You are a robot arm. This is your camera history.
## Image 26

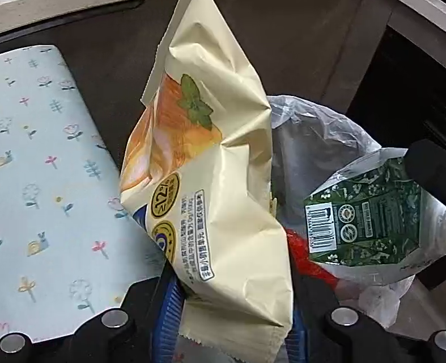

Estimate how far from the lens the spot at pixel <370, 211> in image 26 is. Roughly 7.1 inches.
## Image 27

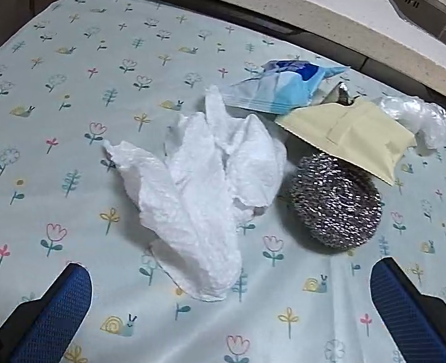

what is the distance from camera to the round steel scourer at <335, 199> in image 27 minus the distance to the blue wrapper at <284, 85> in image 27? About -1.8 inches.
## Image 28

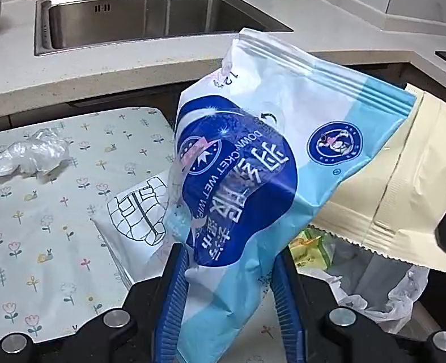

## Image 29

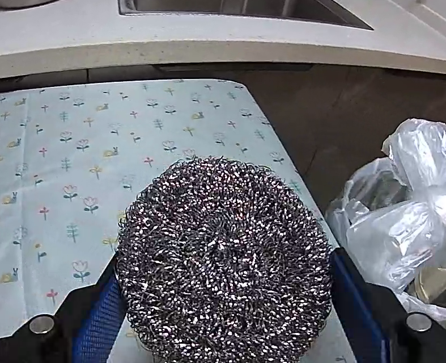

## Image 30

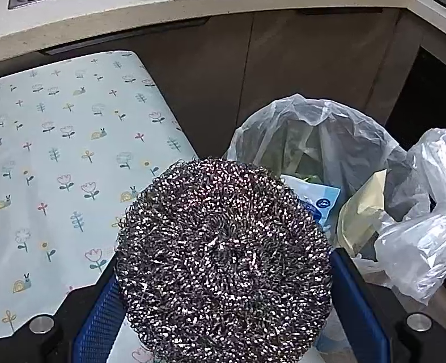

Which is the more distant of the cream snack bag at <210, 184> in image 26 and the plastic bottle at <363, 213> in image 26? That would be the plastic bottle.
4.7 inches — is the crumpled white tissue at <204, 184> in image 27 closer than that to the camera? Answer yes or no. no
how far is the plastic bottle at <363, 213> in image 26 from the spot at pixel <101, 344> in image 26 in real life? roughly 6.2 inches
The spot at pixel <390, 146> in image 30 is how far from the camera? I'd say 16.4 inches.
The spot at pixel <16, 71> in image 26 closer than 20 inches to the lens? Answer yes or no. yes
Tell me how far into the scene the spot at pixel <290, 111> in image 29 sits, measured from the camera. Approximately 27.7 inches.
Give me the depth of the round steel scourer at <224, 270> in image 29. It's about 3.8 inches away.
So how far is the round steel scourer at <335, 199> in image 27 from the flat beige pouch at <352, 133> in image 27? Best guess: 2.5 inches.
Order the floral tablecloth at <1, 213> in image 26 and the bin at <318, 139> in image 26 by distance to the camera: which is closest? The floral tablecloth is in front.
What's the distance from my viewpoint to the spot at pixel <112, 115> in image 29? 18.0 inches or so.
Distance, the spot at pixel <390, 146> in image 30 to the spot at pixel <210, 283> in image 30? ~15.7 inches
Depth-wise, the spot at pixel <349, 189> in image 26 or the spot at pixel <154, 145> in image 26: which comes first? The spot at pixel <154, 145> in image 26, it seems.
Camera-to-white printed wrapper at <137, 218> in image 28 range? It's roughly 6.8 inches from the lens.
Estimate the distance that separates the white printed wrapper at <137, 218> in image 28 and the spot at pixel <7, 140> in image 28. I'd say 16.6 inches.
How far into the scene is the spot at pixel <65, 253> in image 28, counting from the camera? Roughly 13.7 inches from the viewpoint.
